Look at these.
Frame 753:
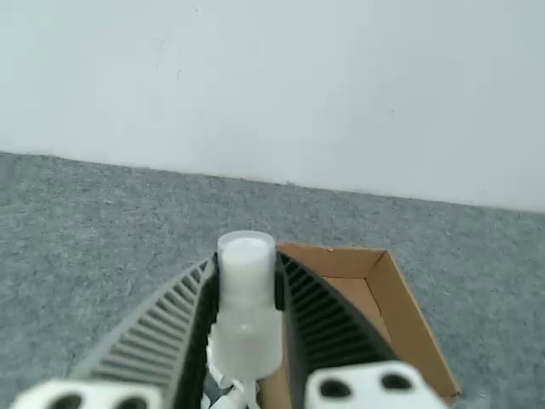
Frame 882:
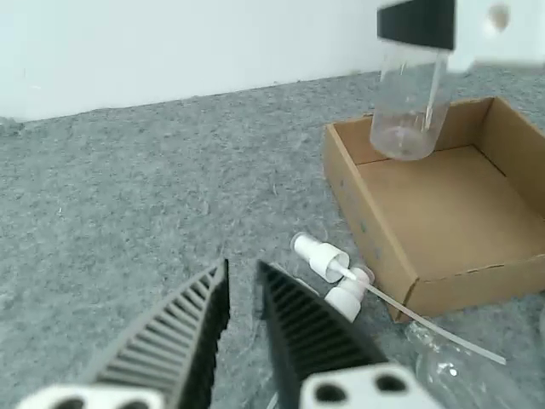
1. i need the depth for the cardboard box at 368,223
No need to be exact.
Approx. 262 mm.
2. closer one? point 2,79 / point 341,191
Point 341,191.
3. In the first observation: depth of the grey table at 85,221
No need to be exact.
Approx. 389 mm.
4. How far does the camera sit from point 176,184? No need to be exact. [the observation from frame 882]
Approx. 341 mm.
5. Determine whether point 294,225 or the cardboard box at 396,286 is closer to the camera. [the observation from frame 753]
The cardboard box at 396,286.
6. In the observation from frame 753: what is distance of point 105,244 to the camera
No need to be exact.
Approx. 375 mm.
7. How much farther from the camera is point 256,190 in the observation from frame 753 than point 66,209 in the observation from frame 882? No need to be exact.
158 mm.
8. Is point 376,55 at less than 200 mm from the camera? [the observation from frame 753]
No.
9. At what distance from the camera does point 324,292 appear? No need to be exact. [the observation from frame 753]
Approx. 106 mm.
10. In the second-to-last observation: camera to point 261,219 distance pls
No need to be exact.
Approx. 458 mm.
